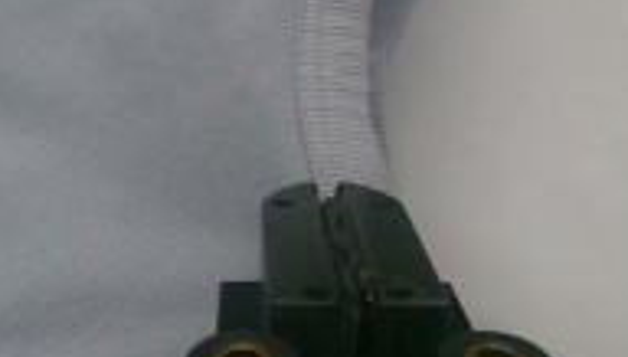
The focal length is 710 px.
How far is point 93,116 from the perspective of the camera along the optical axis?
0.132m

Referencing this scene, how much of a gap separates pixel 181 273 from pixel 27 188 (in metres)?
0.035

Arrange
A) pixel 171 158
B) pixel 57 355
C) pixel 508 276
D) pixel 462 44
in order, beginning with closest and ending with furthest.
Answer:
pixel 57 355 → pixel 171 158 → pixel 508 276 → pixel 462 44

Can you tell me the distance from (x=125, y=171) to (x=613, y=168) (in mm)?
108

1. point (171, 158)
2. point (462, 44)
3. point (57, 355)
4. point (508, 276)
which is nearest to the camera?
point (57, 355)

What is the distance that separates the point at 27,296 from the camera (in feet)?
0.334

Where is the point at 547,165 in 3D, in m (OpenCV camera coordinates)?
(0.053, -0.003, 0.164)

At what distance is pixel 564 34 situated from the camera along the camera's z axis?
19.3cm

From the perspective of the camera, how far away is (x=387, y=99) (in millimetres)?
177

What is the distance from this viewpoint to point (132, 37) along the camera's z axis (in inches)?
5.66

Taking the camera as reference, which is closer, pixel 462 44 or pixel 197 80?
pixel 197 80

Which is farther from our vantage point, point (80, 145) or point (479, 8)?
point (479, 8)

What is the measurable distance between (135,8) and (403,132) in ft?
0.221

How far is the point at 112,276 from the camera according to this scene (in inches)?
4.13

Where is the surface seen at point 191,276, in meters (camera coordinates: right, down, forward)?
(-0.019, 0.015, 0.107)

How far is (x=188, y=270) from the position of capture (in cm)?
10.8

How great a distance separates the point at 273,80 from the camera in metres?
0.130

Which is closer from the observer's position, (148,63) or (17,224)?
(17,224)

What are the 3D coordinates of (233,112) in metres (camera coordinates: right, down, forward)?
(-0.015, -0.012, 0.128)

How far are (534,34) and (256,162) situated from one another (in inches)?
4.12

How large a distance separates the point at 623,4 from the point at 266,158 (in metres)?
0.129

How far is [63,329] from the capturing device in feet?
0.325
